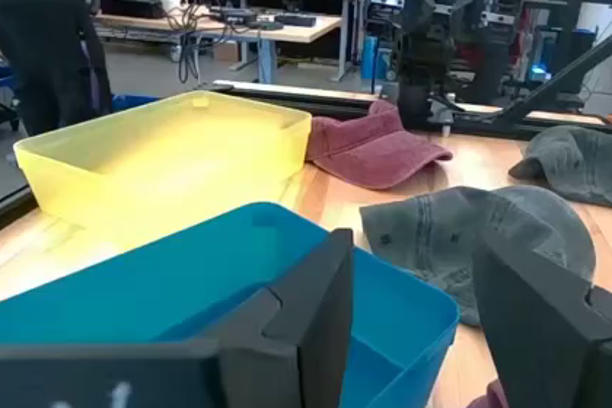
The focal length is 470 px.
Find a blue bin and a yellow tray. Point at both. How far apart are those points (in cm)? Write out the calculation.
Blue bin: at (133, 299), depth ≈ 30.5 cm
Yellow tray: at (175, 146), depth ≈ 61.0 cm
Offset in the image plane ≈ 15.2 cm
Depth offset = 61.0 - 30.5 = 30.5 cm
Straight-line distance = √(offset in the image plane² + depth offset²) = √(15.2² + 30.5²) = 34.1 cm
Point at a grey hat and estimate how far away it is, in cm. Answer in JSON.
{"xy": [421, 229], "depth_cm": 41.7}
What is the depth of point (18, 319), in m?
0.254
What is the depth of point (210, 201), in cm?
43.3
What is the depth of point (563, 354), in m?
0.066
